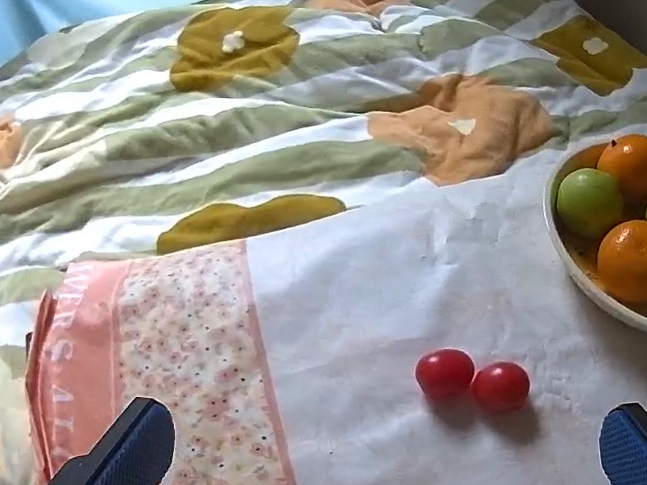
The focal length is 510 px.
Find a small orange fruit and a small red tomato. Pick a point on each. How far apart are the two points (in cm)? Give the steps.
Small orange fruit: pixel (636, 256), depth ≈ 30.5 cm
Small red tomato: pixel (443, 375), depth ≈ 29.1 cm
Difference across the image ≈ 14.8 cm
Depth difference = 30.5 - 29.1 = 1.4 cm
Straight-line distance = sqrt(difference across the image^2 + depth difference^2) = sqrt(14.8^2 + 1.4^2) = 14.9 cm
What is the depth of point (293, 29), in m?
0.840
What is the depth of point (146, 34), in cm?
91.1
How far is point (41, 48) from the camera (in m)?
0.961
